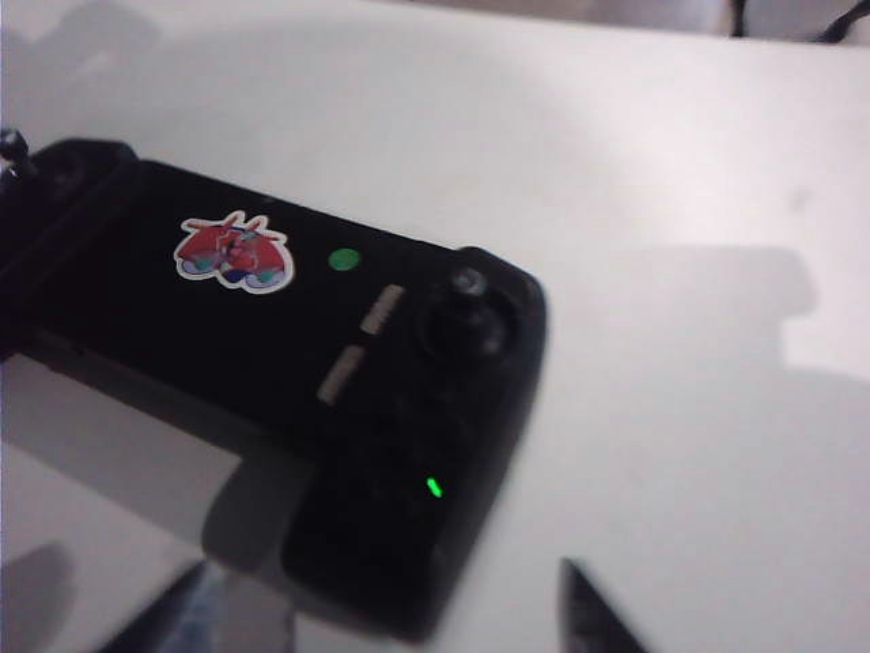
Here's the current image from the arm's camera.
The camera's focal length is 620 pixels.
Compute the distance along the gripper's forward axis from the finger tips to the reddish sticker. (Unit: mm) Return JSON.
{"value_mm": 128}
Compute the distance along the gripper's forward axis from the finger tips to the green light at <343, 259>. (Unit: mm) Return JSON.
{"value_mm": 122}
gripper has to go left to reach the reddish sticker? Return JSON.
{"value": true}
